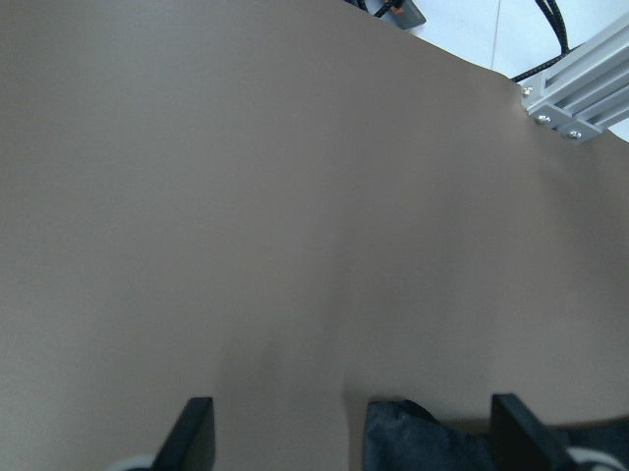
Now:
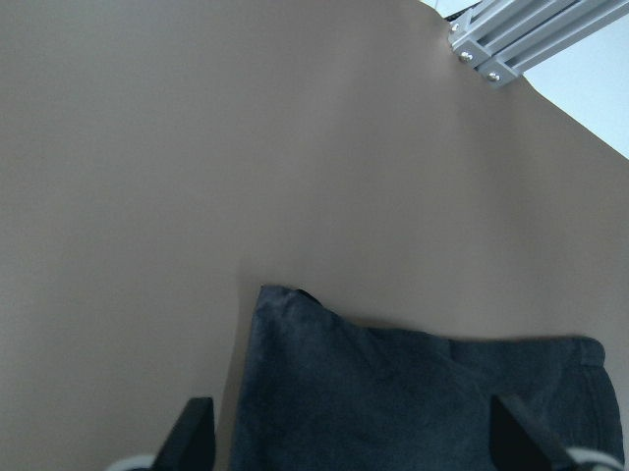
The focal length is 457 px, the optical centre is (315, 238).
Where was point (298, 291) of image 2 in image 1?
[407, 407]
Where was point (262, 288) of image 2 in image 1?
[369, 407]
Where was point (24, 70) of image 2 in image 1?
[119, 215]
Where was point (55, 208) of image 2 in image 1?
[162, 356]
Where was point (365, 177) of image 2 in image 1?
[456, 265]
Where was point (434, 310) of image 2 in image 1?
[550, 403]
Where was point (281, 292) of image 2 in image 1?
[392, 413]
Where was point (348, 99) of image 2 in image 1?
[428, 184]
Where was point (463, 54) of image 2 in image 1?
[540, 117]
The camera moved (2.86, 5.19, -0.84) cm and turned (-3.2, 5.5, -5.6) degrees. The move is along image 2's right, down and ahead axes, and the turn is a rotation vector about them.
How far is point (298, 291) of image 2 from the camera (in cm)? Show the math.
Match in image 1: (407, 407)
Lens distortion: small
With the camera's turn undone = (407, 407) rotated by (3.2, -5.5, 5.6) degrees = (346, 382)
Shift in y = 382 - 291 = 91 px
Pixels from centre = 382 - 238 = 144 px
Depth = (focal length · move down - pixels from centre · move ahead) / shift = (457 · 5.19 - 144 · (-0.84)) / 91 = (2371.83 - (-120.96)) / 91 = 2492.79 / 91 = 27.4 cm
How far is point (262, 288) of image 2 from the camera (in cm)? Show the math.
Match in image 1: (369, 407)
Lens distortion: small
With the camera's turn undone = (369, 407) rotated by (3.2, -5.5, 5.6) degrees = (309, 380)
Shift in y = 380 - 288 = 92 px
Pixels from centre = 380 - 238 = 142 px
Depth = (focal length · move down - pixels from centre · move ahead) / shift = (457 · 5.19 - 142 · (-0.84)) / 92 = (2371.83 - (-119.28)) / 92 = 2491.11 / 92 = 27.1 cm
